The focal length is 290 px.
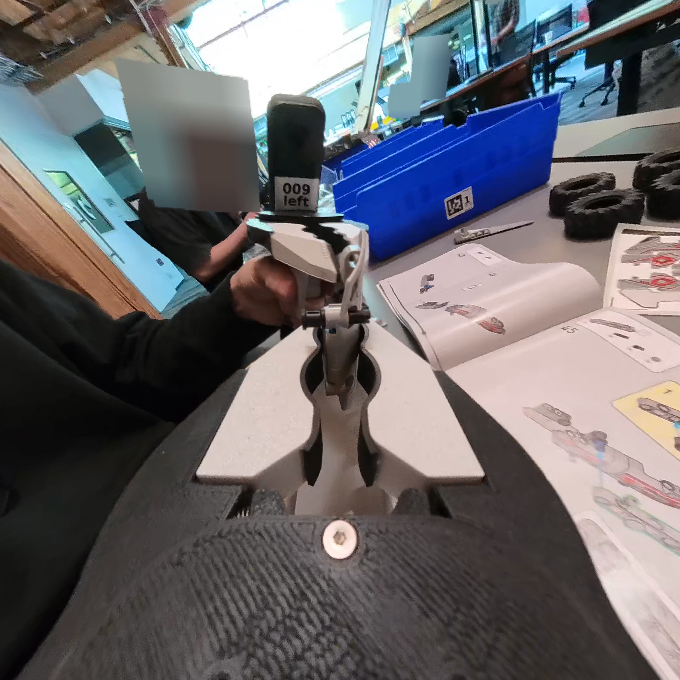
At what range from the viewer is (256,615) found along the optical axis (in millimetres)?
41

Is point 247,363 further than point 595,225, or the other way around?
point 247,363

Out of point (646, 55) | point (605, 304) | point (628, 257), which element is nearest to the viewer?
point (605, 304)

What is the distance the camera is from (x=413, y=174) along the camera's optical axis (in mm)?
365

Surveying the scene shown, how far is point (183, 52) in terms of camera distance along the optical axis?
4.069 metres

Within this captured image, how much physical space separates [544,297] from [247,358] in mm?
314

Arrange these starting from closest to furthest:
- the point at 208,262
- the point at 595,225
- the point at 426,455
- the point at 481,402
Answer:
the point at 426,455, the point at 481,402, the point at 595,225, the point at 208,262

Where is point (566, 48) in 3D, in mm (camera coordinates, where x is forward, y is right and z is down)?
(1525, 1212, -1561)

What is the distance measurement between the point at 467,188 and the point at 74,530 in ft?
1.751

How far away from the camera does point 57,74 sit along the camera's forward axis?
3.482 metres

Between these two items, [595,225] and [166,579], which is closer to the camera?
[166,579]

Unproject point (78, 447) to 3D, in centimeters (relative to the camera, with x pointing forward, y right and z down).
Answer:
(25.0, -22.8, 9.3)

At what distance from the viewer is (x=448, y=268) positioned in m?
0.333

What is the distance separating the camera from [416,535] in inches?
1.98

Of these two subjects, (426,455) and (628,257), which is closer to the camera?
(426,455)

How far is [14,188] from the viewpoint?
0.577 metres

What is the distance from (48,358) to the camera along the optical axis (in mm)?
263

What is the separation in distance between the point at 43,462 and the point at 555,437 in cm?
35.9

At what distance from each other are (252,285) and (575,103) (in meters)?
5.427

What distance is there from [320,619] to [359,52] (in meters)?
6.648

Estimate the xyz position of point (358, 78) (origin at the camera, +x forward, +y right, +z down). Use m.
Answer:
(4.753, 0.311, -4.362)

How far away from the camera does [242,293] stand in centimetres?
28.4

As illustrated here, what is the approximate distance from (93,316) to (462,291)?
40.7cm
